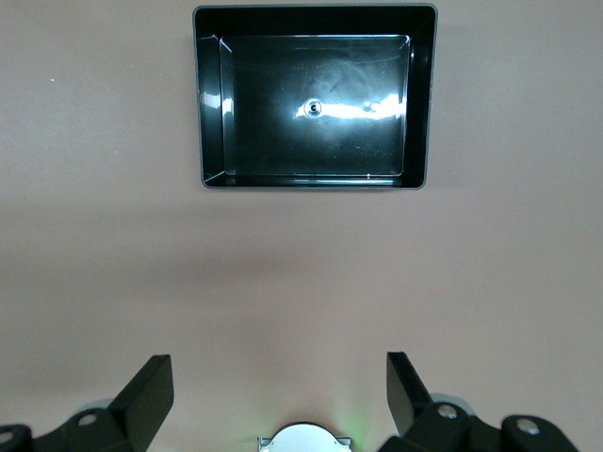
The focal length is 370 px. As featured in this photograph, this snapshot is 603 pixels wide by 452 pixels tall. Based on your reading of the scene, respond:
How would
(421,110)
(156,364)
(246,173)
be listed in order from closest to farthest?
(156,364), (421,110), (246,173)

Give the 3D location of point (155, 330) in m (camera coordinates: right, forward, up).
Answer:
(-0.285, 0.699, -0.199)

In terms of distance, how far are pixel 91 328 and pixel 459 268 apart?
0.70 meters

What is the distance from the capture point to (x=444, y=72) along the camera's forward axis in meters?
0.57

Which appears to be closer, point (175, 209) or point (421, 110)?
point (421, 110)

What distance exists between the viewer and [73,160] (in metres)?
0.63

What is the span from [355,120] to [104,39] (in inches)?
16.87

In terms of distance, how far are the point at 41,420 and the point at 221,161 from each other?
67.5 cm

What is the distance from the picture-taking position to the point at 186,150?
0.62 meters

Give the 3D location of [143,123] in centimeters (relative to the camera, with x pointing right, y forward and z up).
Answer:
(-27.1, 61.2, 17.5)

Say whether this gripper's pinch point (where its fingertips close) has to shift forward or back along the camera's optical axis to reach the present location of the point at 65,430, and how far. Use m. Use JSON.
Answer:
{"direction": "back", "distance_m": 0.064}

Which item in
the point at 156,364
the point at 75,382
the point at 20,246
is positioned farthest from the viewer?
the point at 75,382

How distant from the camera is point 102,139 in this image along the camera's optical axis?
0.62 meters

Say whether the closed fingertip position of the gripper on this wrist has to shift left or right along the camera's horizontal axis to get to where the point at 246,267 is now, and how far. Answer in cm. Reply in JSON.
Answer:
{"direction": "left", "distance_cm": 9.3}

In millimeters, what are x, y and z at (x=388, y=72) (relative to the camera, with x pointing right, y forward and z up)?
(135, 577, 246)

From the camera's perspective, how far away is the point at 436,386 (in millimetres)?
697

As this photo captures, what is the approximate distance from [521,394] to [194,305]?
64.5 cm

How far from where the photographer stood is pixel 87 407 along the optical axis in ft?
2.45

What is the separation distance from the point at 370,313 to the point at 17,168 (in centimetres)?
68.3

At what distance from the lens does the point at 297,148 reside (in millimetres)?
610

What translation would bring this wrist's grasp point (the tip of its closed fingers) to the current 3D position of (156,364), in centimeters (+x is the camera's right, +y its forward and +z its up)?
(-4.5, -2.6, 0.7)

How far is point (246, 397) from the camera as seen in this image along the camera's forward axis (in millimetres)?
722

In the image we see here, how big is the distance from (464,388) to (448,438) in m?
0.71

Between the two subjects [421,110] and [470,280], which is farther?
[470,280]

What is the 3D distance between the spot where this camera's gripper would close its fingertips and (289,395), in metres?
0.62

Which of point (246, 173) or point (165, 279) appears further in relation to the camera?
point (165, 279)

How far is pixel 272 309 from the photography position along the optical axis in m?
0.68
